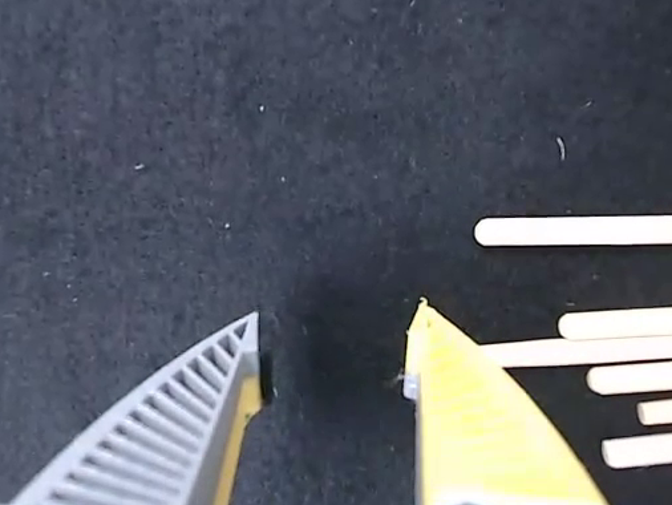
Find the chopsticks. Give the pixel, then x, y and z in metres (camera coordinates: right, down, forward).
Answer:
(606, 230), at (0.054, -0.004, 0.126)

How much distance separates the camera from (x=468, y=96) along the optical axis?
13.1cm

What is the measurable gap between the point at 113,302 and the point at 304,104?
0.062 metres

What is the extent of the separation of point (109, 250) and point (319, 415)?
0.060m

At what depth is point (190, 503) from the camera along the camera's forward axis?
80 millimetres

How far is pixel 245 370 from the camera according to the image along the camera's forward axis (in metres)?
0.110

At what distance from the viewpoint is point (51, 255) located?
135 mm

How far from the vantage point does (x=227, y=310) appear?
5.25 inches

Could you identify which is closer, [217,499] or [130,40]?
[217,499]

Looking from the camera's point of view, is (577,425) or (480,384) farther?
(577,425)

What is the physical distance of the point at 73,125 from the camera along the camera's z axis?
0.135 meters

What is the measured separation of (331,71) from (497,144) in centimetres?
3.9

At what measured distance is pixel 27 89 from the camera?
5.33 inches

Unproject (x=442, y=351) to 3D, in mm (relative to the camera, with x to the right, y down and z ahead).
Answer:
(19, 18, 112)

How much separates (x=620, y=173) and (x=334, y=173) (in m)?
0.060

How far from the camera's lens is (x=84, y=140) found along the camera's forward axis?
0.135 metres

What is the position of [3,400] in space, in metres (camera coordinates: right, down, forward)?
(-0.076, 0.034, 0.136)
